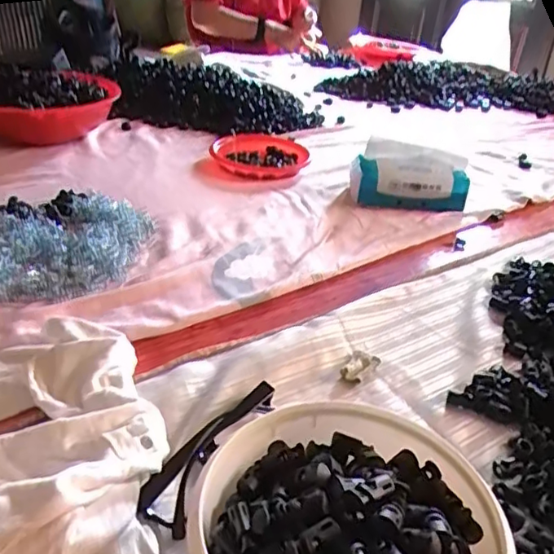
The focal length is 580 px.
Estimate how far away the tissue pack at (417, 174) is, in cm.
82.1
